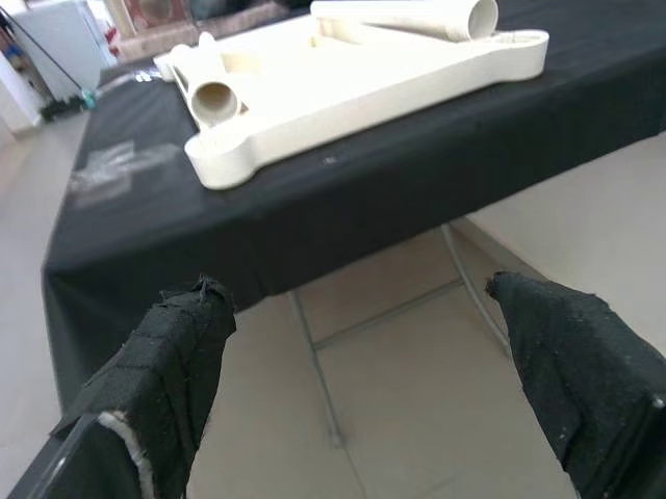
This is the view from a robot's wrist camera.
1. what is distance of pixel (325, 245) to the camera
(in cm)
39.7 centimeters.
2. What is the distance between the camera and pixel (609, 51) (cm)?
46.3 centimeters.
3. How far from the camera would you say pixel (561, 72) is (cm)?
44.3 centimeters.
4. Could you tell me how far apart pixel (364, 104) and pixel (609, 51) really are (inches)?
11.3 inches.
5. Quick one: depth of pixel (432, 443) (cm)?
86.1 centimeters.
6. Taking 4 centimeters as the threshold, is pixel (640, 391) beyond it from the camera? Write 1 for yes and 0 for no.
1
